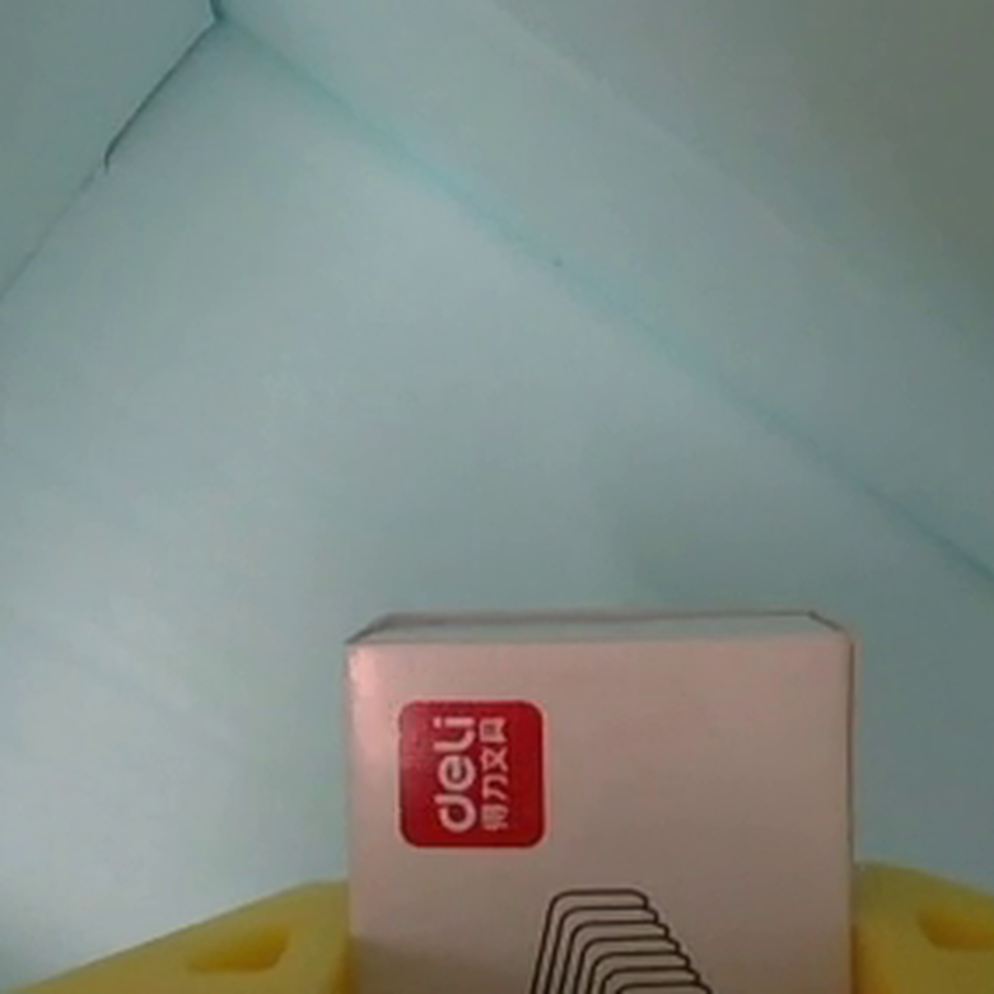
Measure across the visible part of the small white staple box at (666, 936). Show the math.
True size ≈ 2.9 cm
Endpoints: (355, 936), (848, 936)
Apparent size = 848 - 355 = 493 px
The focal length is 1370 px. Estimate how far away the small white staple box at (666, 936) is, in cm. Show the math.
Distance = focal length × true size / apparent size = 1370 × 2.9 / 493 = 8.1 cm
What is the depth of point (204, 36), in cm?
12.9
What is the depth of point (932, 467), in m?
0.127
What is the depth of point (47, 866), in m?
0.123
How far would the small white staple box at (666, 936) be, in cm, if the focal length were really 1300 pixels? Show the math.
Distance = focal length × true size / apparent size = 1300 × 2.9 / 493 = 7.6 cm
